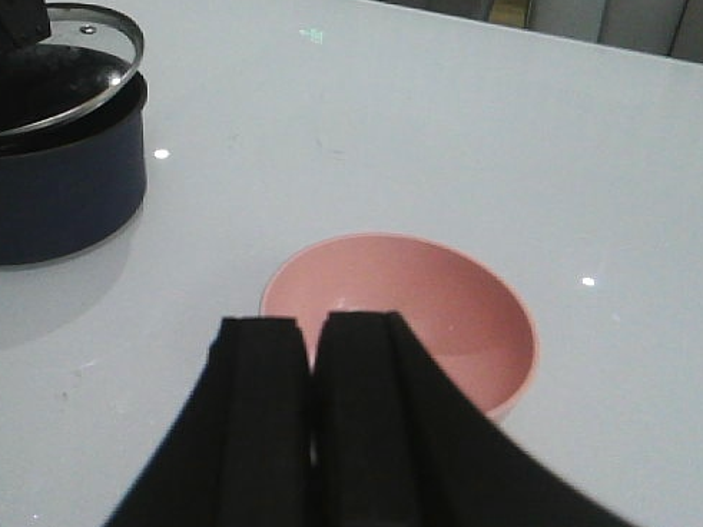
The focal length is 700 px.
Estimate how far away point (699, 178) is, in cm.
59.2
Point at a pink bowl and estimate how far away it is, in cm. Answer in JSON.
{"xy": [466, 315], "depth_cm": 39.0}
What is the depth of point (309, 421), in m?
0.09
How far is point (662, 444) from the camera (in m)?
0.36
